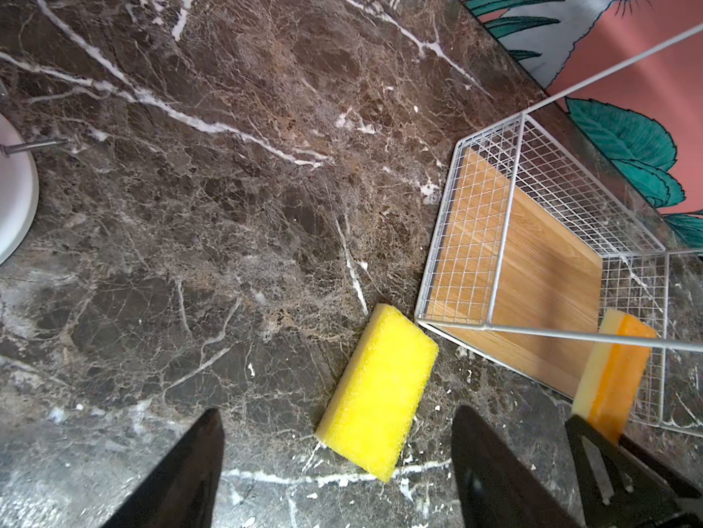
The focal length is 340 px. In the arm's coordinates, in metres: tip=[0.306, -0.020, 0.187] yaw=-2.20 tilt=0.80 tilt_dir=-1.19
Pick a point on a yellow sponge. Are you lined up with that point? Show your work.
Yellow sponge: pixel (377, 394)
Spot straight below the gripper: (210, 349)
Error right in the picture ≈ 0.130 m
Error up in the picture ≈ -0.040 m
Picture right, in the arm's axes = (cos(yaw), sin(yaw)) = (cos(-2.20), sin(-2.20)) = (-0.589, -0.808)
Picture up, in the arm's axes = (-sin(yaw), cos(yaw)) = (0.808, -0.589)
Move = error right * picture right + error up * picture up = 0.130 * (-0.589, -0.808) + (-0.040) * (0.808, -0.589) = (-0.109, -0.081) m
New position = tip + move = (0.306, -0.020) + (-0.109, -0.081) = (0.197, -0.101) m
Length of the move = sqrt((-0.109)^2 + (-0.081)^2) = 0.136 m
Lined up (within 0.02 m)? 0.136 >= 0.02, so no
